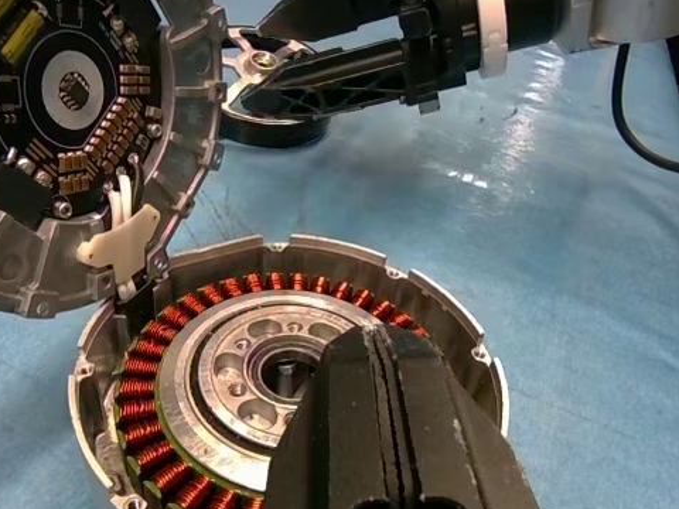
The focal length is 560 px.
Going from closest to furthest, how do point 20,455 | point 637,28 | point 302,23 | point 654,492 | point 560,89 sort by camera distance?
point 20,455
point 654,492
point 637,28
point 302,23
point 560,89

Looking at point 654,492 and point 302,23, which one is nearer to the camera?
point 654,492

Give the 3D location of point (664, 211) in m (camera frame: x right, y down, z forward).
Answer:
(0.165, -0.022, 0.287)

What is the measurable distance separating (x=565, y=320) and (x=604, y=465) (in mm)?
61

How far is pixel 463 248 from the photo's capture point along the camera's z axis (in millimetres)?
231

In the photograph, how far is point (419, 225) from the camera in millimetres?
239

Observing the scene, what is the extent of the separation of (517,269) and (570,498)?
0.326 ft

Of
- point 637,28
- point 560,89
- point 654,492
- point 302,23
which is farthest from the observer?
point 560,89

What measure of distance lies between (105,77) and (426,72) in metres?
0.14

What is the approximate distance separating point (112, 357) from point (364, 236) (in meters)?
0.12

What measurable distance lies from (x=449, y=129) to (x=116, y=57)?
0.778ft

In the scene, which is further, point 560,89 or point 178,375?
point 560,89

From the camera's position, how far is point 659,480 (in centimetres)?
15.4

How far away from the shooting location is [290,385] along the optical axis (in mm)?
133

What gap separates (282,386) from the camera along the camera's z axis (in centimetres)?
13.2

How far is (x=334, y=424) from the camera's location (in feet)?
0.23

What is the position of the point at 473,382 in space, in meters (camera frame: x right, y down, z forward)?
(0.033, 0.031, 0.136)

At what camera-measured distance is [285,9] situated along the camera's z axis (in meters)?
0.29

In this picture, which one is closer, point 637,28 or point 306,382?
point 306,382

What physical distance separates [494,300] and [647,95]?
0.33 m

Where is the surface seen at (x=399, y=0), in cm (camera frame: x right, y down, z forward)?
(2.4, -10.0, 22.3)

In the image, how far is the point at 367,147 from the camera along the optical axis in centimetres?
29.1

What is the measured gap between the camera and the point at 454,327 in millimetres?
145
